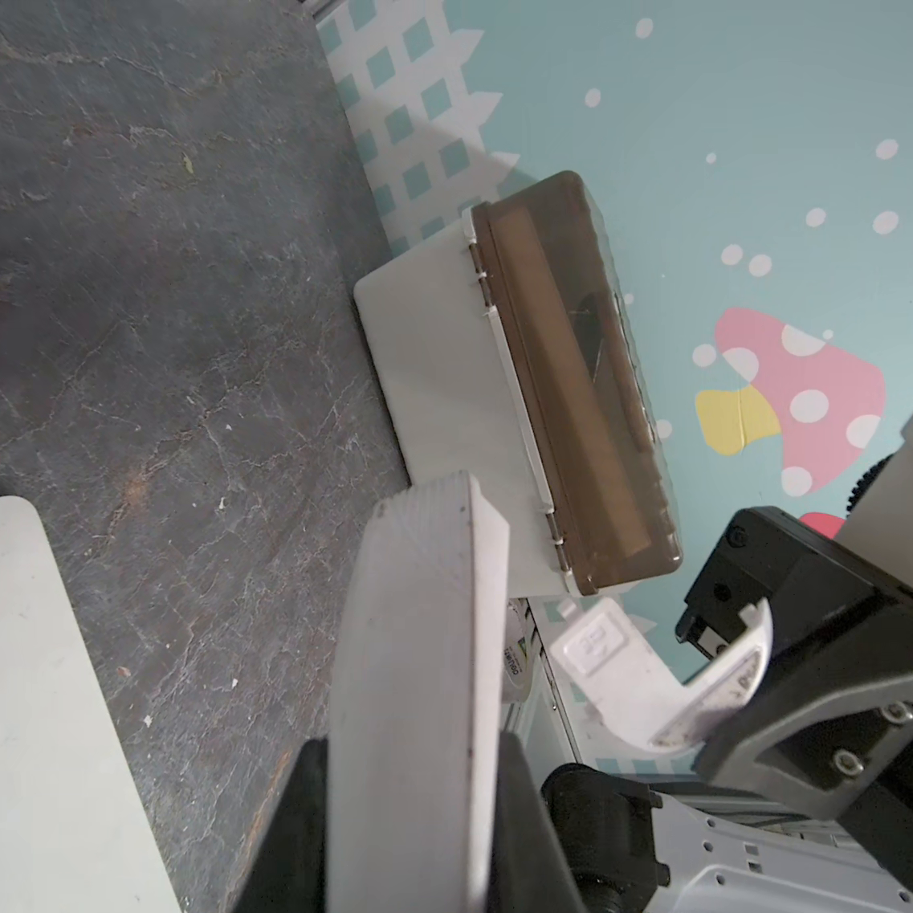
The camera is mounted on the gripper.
Would the lid make it through a 200 millimetres-wide passage?
Answer:
yes
